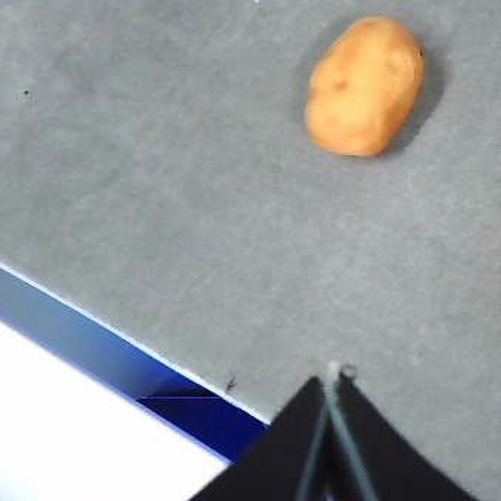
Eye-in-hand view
Query: Quick one: the potato narrower than 110 mm? Answer in JSON.
Result: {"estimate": true}
Query: Left or right: in which direction does the potato need to move to be horizontally centred, with the camera kept still? Answer in JSON.
Result: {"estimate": "left"}
